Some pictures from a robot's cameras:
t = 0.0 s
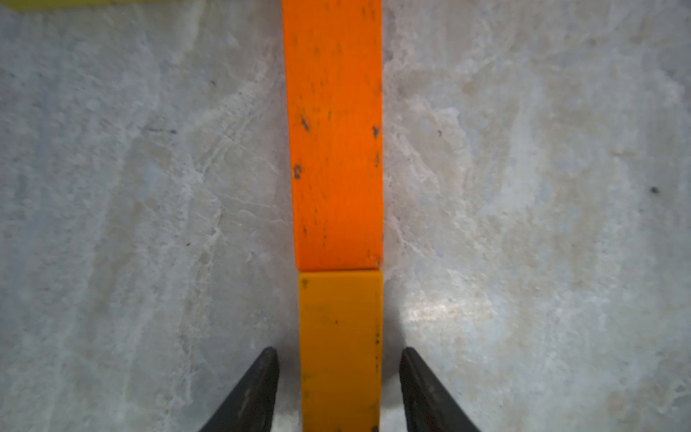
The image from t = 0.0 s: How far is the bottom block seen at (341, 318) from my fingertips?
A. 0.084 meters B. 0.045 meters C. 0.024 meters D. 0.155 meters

C

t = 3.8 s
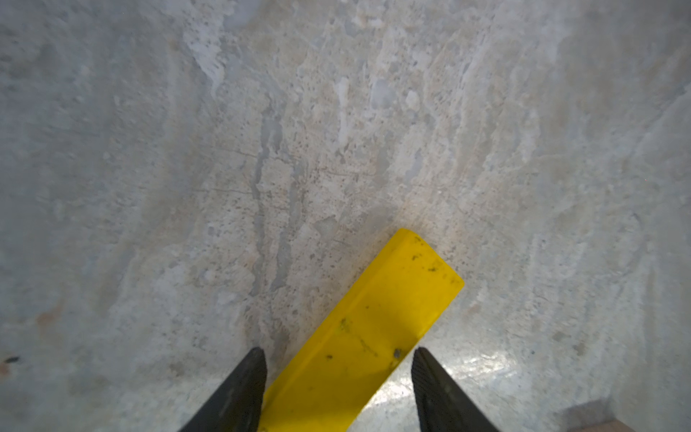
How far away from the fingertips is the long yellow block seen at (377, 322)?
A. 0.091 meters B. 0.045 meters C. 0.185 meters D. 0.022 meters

D

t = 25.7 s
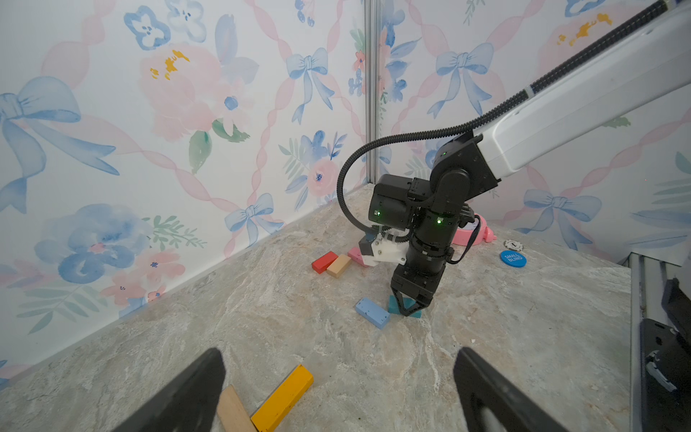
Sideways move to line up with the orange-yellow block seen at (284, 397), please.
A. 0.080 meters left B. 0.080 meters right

A

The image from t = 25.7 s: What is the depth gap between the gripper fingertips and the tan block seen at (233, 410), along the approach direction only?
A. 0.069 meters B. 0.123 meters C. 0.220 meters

B

